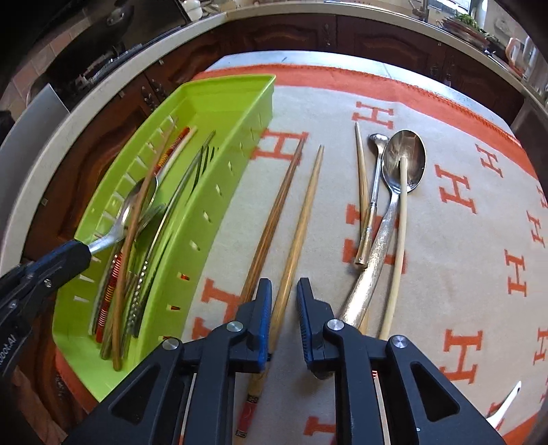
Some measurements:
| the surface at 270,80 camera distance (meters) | 0.17 |
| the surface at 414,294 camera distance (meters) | 0.12 |
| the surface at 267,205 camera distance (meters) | 0.16 |
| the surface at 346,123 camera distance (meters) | 0.20 |
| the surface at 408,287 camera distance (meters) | 0.12 |
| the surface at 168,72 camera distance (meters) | 0.37 |
